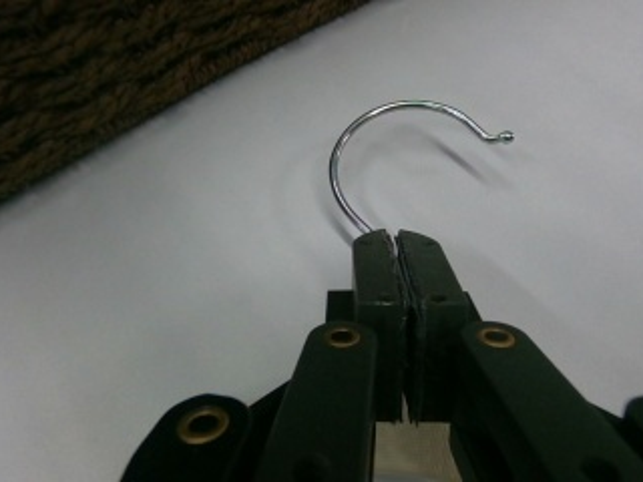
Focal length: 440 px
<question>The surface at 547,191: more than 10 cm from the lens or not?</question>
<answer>yes</answer>
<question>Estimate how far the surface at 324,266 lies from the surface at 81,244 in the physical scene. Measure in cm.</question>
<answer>7.4 cm</answer>
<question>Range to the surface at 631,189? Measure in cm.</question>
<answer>12.2 cm</answer>
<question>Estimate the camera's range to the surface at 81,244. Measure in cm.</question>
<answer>13.6 cm</answer>
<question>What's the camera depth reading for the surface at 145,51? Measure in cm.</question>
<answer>13.2 cm</answer>
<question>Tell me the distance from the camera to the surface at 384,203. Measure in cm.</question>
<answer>12.9 cm</answer>
